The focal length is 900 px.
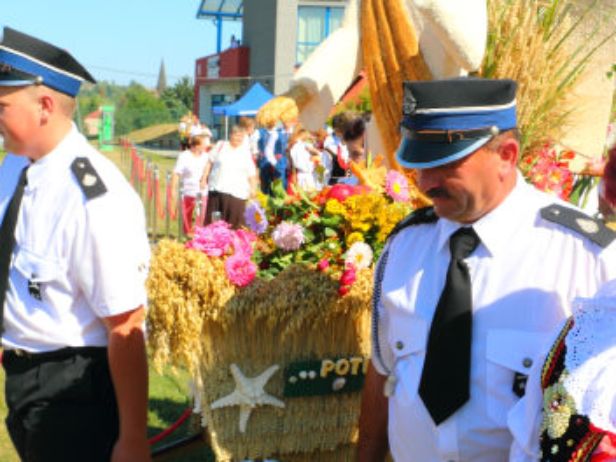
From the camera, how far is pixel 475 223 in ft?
7.59

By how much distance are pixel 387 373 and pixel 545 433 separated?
2.74ft

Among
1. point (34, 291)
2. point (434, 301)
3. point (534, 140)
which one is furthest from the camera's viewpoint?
point (534, 140)

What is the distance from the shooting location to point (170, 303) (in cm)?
331

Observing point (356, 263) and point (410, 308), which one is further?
point (356, 263)

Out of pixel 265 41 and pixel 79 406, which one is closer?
pixel 79 406

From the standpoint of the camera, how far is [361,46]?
3.79 m

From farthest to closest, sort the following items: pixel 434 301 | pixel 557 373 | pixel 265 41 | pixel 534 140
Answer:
1. pixel 265 41
2. pixel 534 140
3. pixel 434 301
4. pixel 557 373

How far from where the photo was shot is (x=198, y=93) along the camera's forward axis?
5058cm

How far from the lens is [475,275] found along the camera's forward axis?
89.5 inches

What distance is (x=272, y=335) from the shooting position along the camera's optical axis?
3.38 metres

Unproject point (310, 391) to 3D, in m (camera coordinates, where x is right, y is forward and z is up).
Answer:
(0.01, 3.45, -0.61)

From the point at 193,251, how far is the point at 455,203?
138 centimetres

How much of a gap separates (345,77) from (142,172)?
1312 centimetres

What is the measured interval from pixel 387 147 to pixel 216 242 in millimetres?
817

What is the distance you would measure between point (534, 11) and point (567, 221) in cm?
149

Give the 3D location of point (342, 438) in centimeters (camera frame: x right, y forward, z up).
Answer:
(14, 353, -81)

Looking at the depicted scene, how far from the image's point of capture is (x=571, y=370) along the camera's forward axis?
169cm

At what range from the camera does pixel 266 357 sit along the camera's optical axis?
339cm

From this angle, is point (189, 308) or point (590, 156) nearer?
point (189, 308)

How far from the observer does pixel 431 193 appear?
2.32 metres

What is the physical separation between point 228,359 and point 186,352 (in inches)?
6.2

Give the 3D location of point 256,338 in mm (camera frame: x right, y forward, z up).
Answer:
(-188, 3371, -397)
